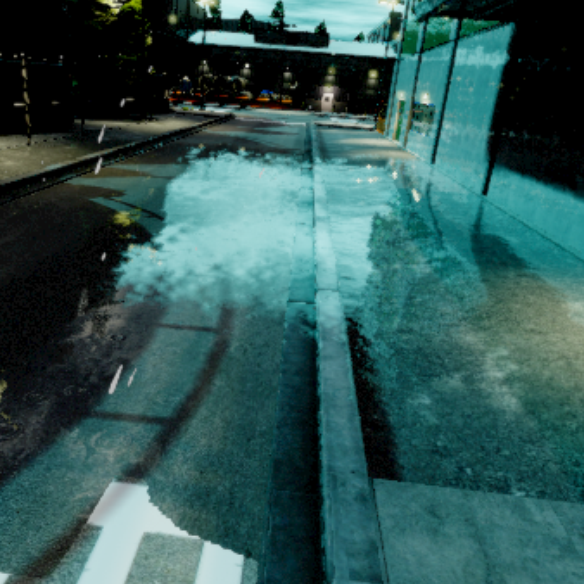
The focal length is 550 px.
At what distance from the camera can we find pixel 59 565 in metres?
3.29

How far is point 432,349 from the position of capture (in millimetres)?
7482

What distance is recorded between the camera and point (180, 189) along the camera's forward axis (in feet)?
51.3

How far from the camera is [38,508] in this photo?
371 cm

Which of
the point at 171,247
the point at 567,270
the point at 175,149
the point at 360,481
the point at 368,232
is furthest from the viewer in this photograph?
the point at 175,149

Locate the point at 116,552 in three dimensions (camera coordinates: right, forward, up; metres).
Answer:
(-1.14, 3.45, -1.69)

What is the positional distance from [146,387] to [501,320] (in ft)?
17.1

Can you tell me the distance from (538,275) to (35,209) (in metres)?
10.2

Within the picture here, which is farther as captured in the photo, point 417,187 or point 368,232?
point 417,187

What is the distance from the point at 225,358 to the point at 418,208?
10.7m

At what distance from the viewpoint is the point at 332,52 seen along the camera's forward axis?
7927 cm

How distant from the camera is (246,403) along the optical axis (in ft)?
17.5

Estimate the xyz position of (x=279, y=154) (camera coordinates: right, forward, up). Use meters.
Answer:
(-0.69, 26.00, 6.36)

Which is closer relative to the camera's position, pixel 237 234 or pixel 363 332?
pixel 363 332

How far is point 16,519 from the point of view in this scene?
360 centimetres

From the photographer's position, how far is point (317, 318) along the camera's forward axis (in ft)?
23.1

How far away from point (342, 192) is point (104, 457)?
50.7 ft

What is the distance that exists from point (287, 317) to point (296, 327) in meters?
0.34

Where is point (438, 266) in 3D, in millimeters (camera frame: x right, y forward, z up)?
(2703, 10648, 457)

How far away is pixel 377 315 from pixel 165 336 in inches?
134

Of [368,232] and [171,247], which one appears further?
[368,232]

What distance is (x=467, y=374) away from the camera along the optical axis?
22.3 ft

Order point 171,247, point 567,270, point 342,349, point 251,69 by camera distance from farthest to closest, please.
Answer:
point 251,69 > point 567,270 > point 171,247 > point 342,349
